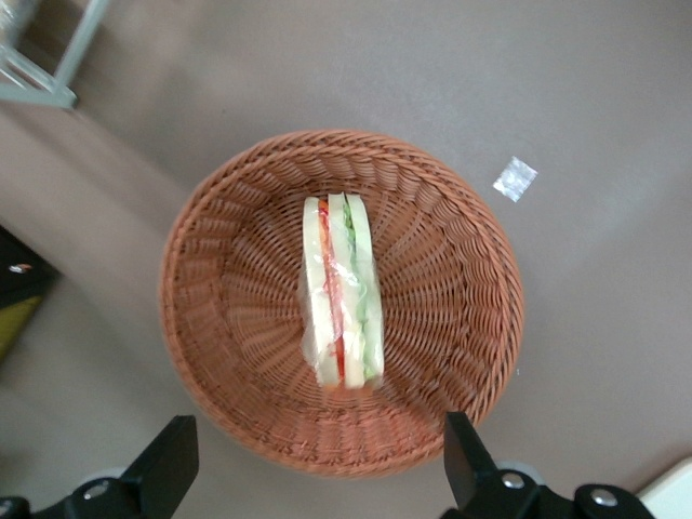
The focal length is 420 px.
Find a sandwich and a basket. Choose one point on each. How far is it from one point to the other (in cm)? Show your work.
Sandwich: pixel (341, 290), depth ~ 27.9 cm
Basket: pixel (216, 270), depth ~ 36.5 cm
Gap in the image plane ~ 11.1 cm
Depth gap = 36.5 - 27.9 = 8.6 cm
Straight-line distance = sqrt(gap in the image plane**2 + depth gap**2) = sqrt(11.1**2 + 8.6**2) = 14.0 cm
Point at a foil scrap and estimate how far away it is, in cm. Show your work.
Location: (517, 178)
Opposite edges: (504, 194), (526, 164)
Span in pixels = sqrt((526 - 504)**2 + (194 - 164)**2) = 37 px
Actual span ~ 3.0 cm
Depth = focal length * actual span / span in pixels = 420 * 3.0 / 37 = 34.1 cm
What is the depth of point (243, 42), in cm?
33.7
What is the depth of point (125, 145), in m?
0.367
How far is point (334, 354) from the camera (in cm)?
27.0
